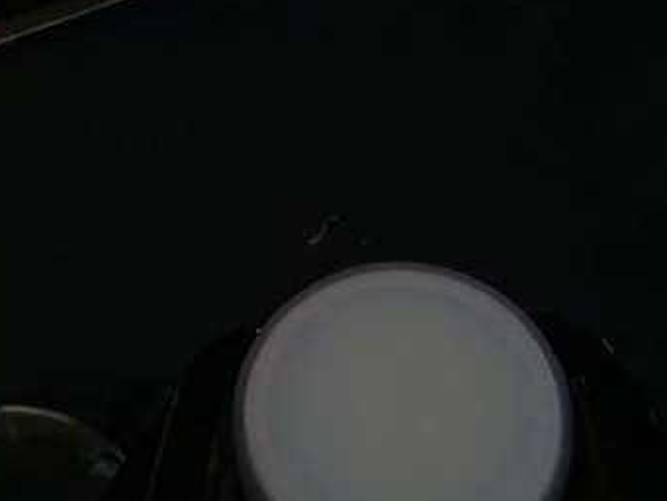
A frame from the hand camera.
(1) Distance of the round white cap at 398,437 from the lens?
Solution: It's 7.7 cm away.
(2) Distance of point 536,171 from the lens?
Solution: It's 67.5 cm away.
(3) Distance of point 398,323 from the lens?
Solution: It's 8.3 cm away.
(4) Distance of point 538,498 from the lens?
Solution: It's 7.4 cm away.
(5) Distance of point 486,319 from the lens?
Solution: It's 8.4 cm away.
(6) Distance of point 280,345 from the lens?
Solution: It's 8.2 cm away.
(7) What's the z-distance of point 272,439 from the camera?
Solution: I'd say 7.6 cm.
